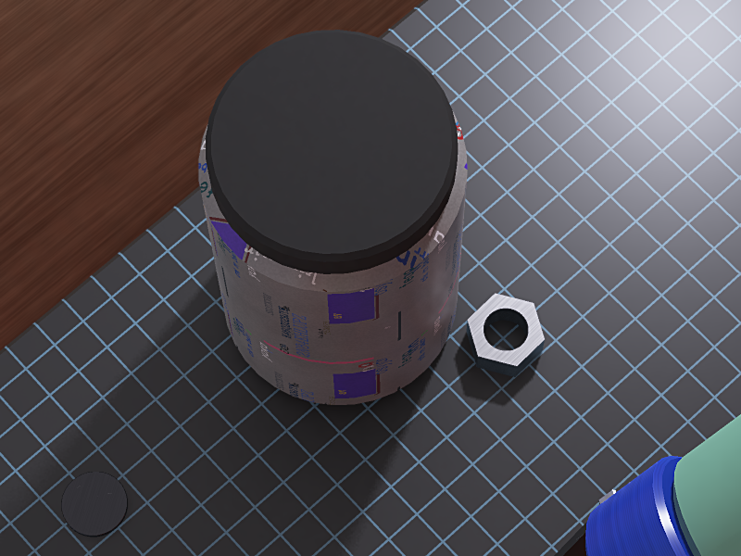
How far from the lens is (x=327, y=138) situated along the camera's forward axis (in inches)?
30.05

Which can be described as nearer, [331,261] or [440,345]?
[331,261]

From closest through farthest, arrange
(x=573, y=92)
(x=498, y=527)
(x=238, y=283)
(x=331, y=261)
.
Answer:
(x=331, y=261) < (x=238, y=283) < (x=498, y=527) < (x=573, y=92)

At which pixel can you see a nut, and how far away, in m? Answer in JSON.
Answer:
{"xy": [505, 312], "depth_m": 0.891}

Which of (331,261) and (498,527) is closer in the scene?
(331,261)

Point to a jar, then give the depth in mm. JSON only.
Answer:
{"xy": [335, 214], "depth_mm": 754}

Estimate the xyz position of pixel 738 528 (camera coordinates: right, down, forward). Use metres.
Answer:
(0.091, 0.062, 0.586)

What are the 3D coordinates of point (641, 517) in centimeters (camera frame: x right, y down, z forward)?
(6.9, 6.1, 60.4)

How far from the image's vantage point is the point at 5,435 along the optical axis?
884 mm

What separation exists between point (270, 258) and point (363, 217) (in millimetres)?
34

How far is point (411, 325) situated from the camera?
823 mm

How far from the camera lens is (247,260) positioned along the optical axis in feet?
2.525

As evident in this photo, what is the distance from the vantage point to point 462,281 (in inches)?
35.60

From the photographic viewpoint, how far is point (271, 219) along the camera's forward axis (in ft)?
2.473

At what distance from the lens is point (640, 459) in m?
0.879

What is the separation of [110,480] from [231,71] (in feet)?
2.149

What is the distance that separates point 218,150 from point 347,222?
0.160 ft

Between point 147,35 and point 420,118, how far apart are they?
24.66 inches

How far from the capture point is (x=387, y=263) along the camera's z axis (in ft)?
2.511
